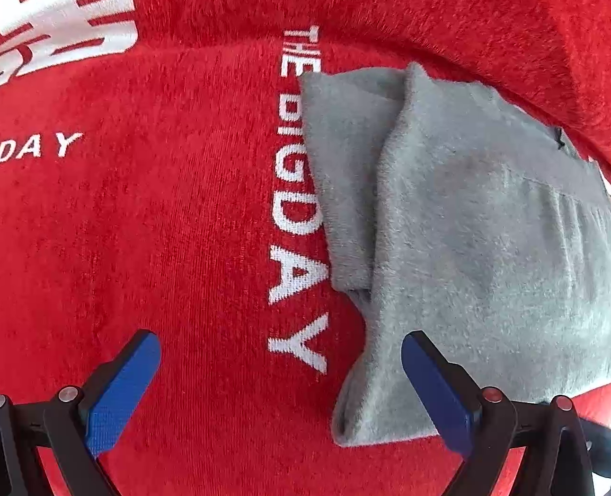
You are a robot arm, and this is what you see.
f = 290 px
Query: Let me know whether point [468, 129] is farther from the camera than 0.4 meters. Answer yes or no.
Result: No.
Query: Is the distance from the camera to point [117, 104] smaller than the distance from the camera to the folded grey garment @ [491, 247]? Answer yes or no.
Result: No.
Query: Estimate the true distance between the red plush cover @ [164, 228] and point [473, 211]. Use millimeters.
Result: 198
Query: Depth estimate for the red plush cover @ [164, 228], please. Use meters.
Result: 0.174
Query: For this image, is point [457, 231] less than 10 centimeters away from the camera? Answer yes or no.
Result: No.
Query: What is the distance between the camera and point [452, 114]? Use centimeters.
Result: 20.6
